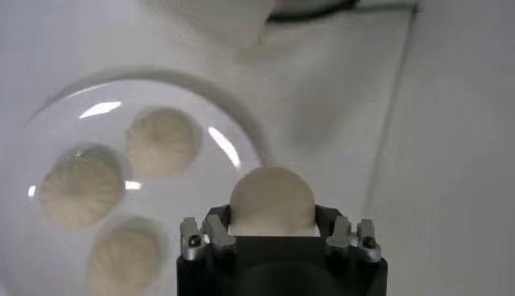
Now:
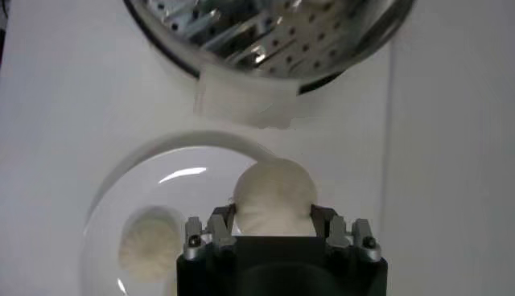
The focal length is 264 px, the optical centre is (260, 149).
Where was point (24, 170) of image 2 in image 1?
out of view
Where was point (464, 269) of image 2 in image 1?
out of view
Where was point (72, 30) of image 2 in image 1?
out of view
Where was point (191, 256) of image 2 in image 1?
on the gripper
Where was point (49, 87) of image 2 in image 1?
out of view
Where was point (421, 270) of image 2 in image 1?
out of view
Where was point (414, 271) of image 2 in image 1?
out of view
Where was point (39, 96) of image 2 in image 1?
out of view
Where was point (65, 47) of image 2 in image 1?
out of view
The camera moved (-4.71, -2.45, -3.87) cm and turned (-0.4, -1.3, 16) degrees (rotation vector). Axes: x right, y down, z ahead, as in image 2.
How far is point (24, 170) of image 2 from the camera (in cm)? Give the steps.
Same point in image 1: out of view, so can't triangulate
Depth ≈ 36.8 cm
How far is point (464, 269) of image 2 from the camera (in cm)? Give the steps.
Same point in image 1: out of view, so can't triangulate
Depth ≈ 32.1 cm
